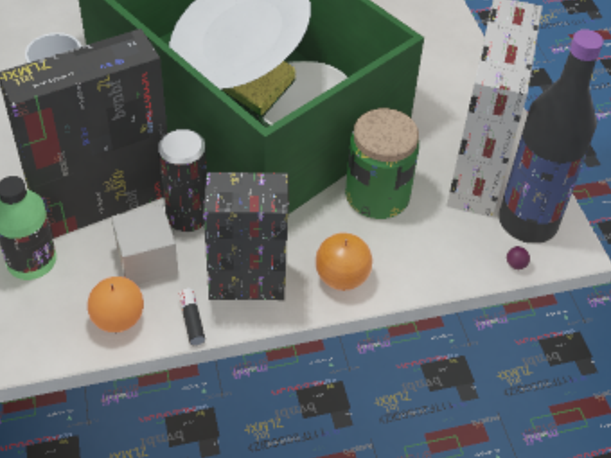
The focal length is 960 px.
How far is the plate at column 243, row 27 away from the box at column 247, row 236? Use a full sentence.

In the real scene, the plate at column 243, row 27 and the box at column 247, row 236 are separated by 33.8 centimeters, point to point.

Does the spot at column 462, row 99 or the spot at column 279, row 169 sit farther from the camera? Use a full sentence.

Comparing the spot at column 279, row 169 and the spot at column 462, row 99, the more distant object is the spot at column 462, row 99.

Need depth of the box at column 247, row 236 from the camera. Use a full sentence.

The range from the camera to the box at column 247, row 236 is 102.7 centimeters.

